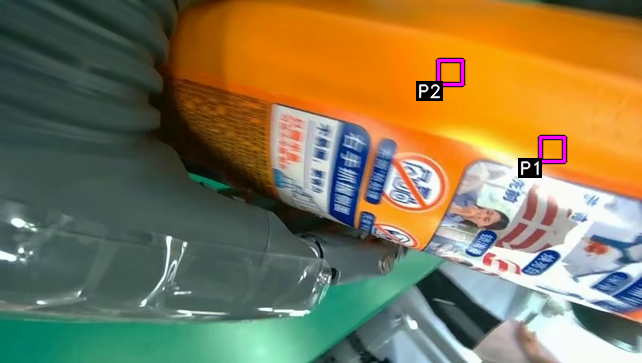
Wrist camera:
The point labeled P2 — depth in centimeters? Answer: 6.8 cm
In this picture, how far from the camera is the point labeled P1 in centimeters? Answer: 6.7 cm
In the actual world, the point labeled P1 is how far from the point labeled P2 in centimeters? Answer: 2.5 cm
